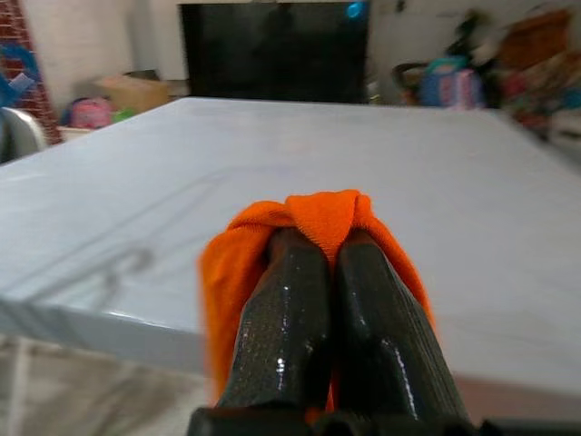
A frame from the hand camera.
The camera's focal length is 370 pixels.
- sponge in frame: no
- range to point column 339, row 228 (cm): 8
